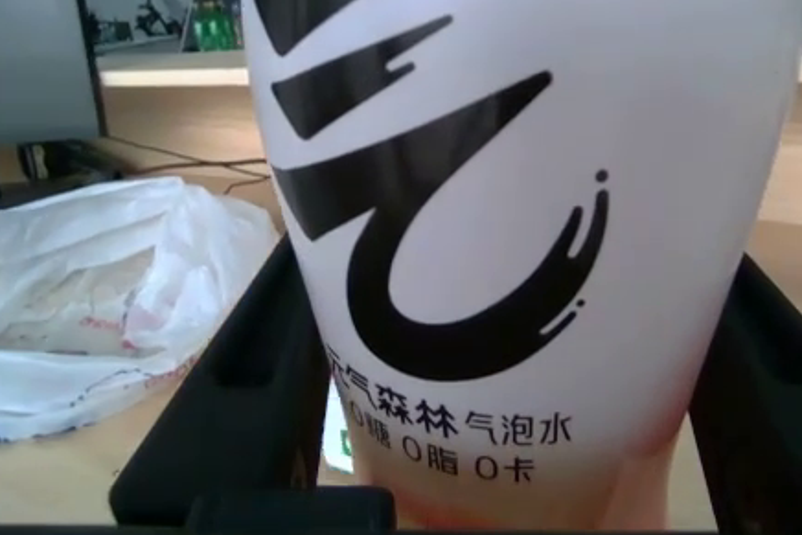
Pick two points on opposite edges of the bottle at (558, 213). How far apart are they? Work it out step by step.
Physical size ≈ 6.0 cm
Edge pixels: (284, 213), (755, 213)
Size in the image = 755 - 284 = 471 px
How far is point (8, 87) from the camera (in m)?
0.753
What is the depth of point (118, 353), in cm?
48.1
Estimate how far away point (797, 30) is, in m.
0.067
